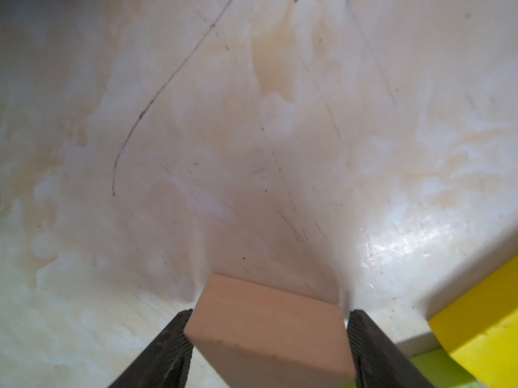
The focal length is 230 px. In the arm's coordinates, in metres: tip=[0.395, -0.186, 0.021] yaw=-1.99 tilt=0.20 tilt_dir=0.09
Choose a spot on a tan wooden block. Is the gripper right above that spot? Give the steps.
Tan wooden block: at (267, 336)
Where the gripper would land: (267, 325)
Gap right in the image ≈ 0.001 m
Gap up in the image ≈ 0.009 m (measured parallel to the ground, though from here the point appears below the landing spot)
Image right, in the arm's axes = (cos(yaw), sin(yaw)) = (cos(-1.99), sin(-1.99)) = (-0.407, -0.913)
Image up, in the arm's axes = (-sin(yaw), cos(yaw)) = (0.913, -0.407)
Move = gap right × image right + gap up × image up = 0.001 × (-0.407, -0.913) + 0.009 × (0.913, -0.407) = (0.008, -0.005) m
Goal = tip + move = (0.395, -0.186) + (0.008, -0.005) = (0.403, -0.191) m
Distance to move = √(0.008² + (-0.005)²) = 0.009 m
Lined up (within 0.02 m)? 0.009 < 0.02, so yes
